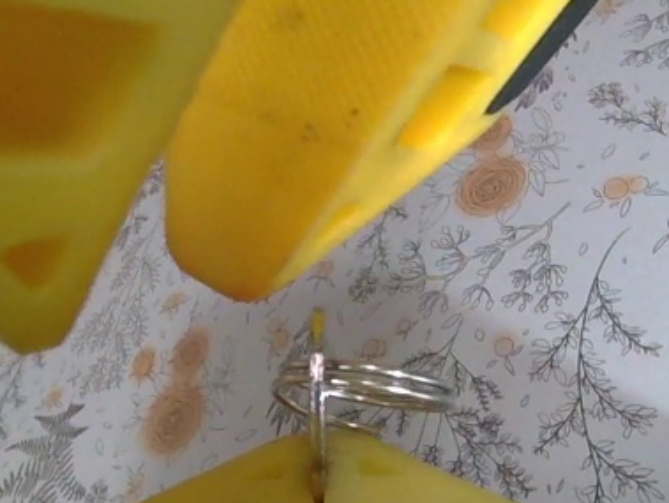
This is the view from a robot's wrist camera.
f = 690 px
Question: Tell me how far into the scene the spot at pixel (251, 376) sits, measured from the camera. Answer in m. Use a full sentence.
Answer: The range from the camera to the spot at pixel (251, 376) is 0.384 meters.

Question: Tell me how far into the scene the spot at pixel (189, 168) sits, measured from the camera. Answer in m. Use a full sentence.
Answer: The range from the camera to the spot at pixel (189, 168) is 0.073 meters.

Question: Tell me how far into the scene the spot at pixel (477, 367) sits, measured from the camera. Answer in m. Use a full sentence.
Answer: The range from the camera to the spot at pixel (477, 367) is 0.315 meters.

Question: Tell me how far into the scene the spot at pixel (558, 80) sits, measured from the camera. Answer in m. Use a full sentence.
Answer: The range from the camera to the spot at pixel (558, 80) is 0.389 meters.

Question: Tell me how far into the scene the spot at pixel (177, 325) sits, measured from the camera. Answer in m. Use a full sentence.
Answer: The range from the camera to the spot at pixel (177, 325) is 0.443 meters.

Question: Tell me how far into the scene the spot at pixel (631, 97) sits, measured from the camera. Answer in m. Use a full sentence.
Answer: The range from the camera to the spot at pixel (631, 97) is 0.355 meters.

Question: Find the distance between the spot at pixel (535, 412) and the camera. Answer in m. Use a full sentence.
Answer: The spot at pixel (535, 412) sits 0.289 meters from the camera.

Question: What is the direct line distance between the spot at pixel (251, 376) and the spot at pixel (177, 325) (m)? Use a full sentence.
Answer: The spot at pixel (177, 325) lies at a distance from the spot at pixel (251, 376) of about 0.084 meters.

